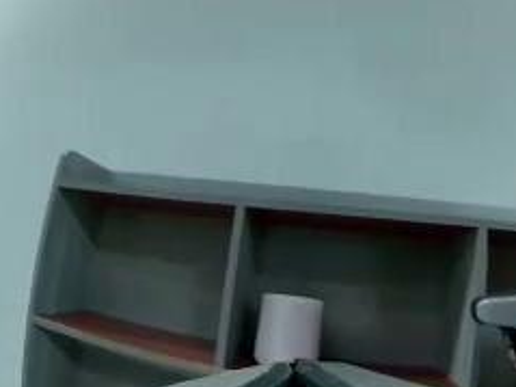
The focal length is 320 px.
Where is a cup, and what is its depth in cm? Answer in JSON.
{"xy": [288, 327], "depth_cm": 38.6}
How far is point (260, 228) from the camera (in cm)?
51.2
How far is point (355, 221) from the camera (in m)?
0.433
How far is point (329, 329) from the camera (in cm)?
48.9
